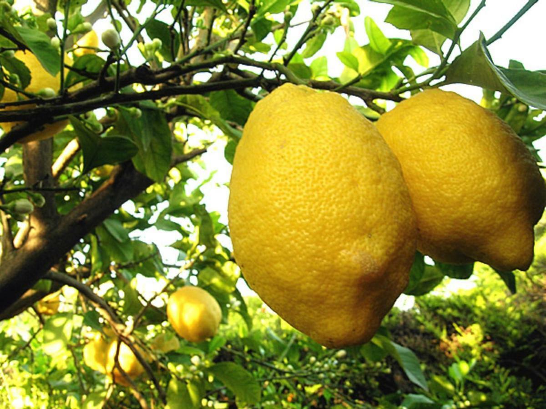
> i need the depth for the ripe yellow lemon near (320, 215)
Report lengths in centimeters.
Around 24.9 cm
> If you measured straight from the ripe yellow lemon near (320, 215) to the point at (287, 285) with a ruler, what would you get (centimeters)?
Around 2.9 cm
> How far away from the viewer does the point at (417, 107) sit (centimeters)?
Around 28.2 cm
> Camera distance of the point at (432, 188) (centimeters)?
Around 26.9 cm
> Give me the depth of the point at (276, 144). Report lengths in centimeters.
Around 26.0 cm
